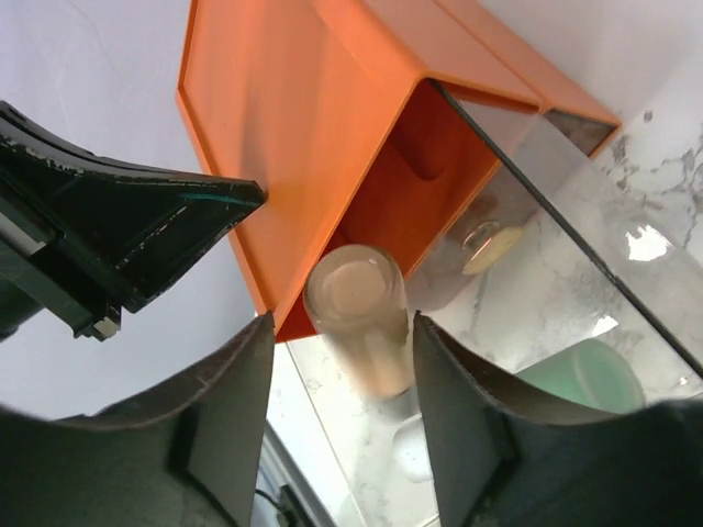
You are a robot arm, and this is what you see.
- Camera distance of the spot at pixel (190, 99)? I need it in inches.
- 12.7in.
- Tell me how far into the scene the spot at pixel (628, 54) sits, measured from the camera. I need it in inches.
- 8.4in.
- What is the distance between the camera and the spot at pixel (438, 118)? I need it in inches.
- 8.2in.
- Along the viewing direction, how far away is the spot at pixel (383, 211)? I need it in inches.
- 9.9in.
